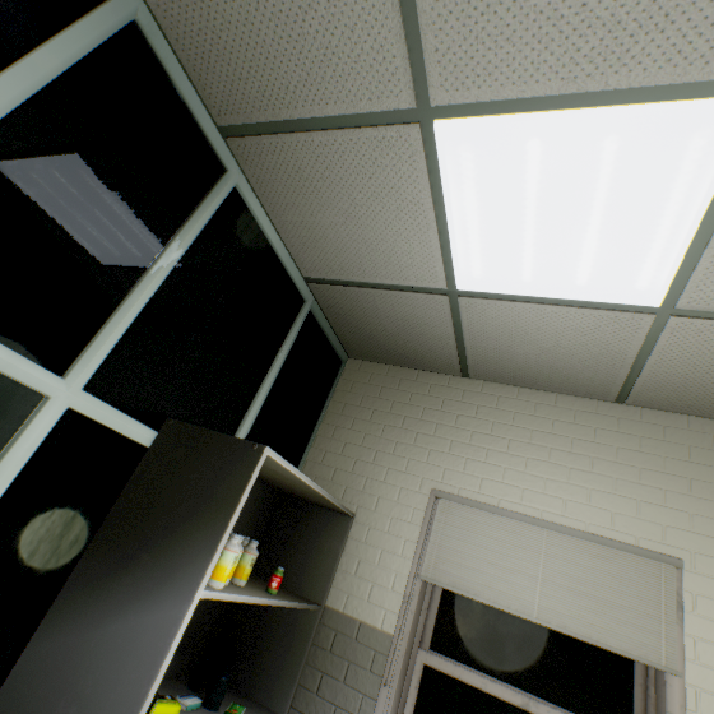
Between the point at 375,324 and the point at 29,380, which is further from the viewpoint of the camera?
the point at 375,324

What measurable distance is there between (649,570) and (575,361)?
1144 mm

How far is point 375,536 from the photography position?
8.74ft

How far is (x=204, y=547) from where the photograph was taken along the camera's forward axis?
4.88 feet

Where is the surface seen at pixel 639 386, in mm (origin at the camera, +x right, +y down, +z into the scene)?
(1697, 178, 2388)

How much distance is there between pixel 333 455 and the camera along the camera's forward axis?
305 cm

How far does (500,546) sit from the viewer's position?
237 cm

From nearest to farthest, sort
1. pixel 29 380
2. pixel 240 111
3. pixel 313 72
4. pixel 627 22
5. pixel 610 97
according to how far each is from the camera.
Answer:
pixel 627 22
pixel 610 97
pixel 29 380
pixel 313 72
pixel 240 111

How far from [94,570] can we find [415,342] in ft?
6.83

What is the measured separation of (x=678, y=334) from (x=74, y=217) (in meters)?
2.62

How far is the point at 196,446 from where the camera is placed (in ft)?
5.68

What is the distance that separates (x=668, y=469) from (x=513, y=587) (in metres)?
1.16

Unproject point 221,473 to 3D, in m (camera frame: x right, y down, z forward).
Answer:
(-0.52, 0.45, 1.63)

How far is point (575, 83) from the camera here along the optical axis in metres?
1.20

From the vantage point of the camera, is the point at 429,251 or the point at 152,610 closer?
the point at 152,610

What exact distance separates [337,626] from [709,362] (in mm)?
2504

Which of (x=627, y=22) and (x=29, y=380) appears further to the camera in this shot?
(x=29, y=380)

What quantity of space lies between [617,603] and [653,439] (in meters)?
0.98

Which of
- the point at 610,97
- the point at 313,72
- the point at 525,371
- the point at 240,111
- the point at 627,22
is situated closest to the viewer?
the point at 627,22

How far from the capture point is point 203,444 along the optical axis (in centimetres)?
173

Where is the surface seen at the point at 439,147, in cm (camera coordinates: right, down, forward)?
(32, -82, 154)

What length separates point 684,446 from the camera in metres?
2.40

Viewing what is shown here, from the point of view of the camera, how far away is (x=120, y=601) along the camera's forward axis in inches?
58.1
